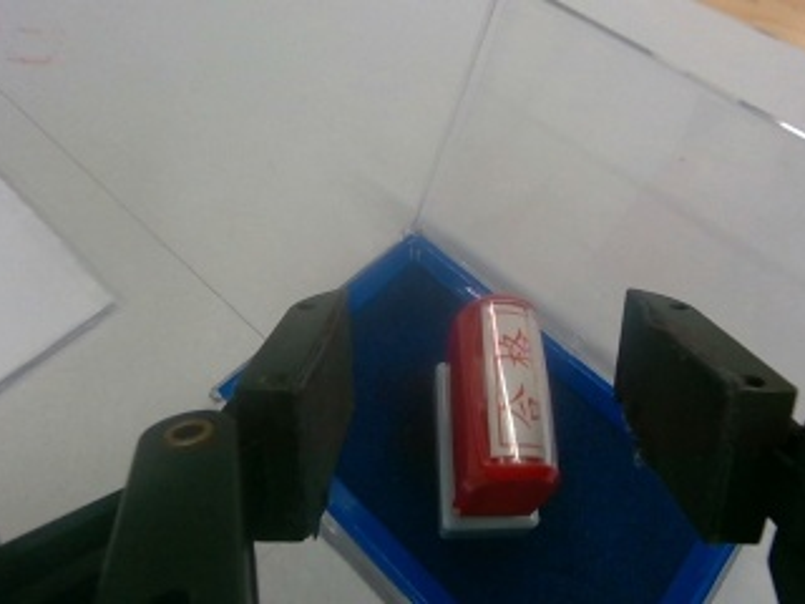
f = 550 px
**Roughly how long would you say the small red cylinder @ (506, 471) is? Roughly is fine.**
5 centimetres

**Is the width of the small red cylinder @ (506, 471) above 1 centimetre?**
yes

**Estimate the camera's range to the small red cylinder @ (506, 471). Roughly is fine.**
12 centimetres

